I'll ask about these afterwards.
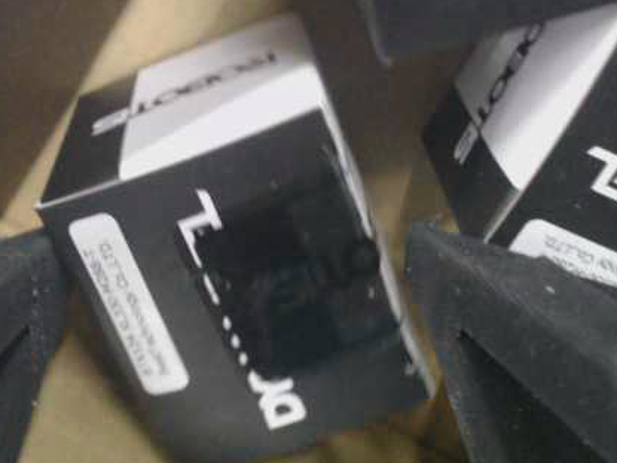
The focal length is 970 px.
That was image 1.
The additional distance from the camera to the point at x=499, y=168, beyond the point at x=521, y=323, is 4.7 cm.
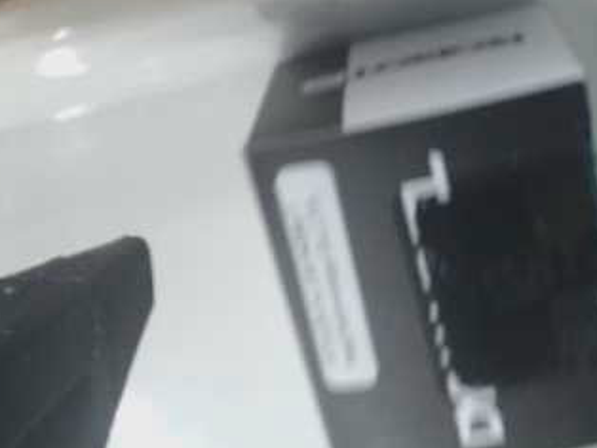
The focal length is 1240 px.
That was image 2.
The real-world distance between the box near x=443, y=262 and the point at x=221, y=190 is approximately 7.1 cm.
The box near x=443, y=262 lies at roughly 17.5 cm from the camera.
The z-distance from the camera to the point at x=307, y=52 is 22.3 cm.
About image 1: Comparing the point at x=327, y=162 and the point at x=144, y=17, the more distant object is the point at x=144, y=17.
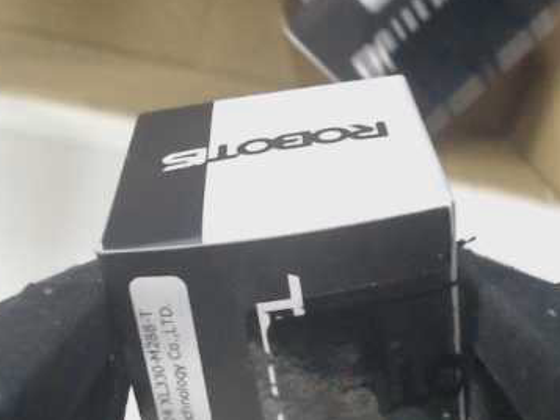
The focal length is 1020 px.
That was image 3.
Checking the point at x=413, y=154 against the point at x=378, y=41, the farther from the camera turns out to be the point at x=378, y=41.
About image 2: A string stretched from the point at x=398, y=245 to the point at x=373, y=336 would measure 1.5 cm.
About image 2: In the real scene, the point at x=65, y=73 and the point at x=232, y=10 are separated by 3.6 cm, point to point.
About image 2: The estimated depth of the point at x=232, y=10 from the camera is 21.3 cm.
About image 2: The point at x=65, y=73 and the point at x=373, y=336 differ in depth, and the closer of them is the point at x=373, y=336.
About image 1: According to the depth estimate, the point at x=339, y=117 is 20.1 cm from the camera.
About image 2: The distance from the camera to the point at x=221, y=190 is 23.5 cm.
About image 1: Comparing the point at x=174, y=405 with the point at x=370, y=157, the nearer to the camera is the point at x=174, y=405.
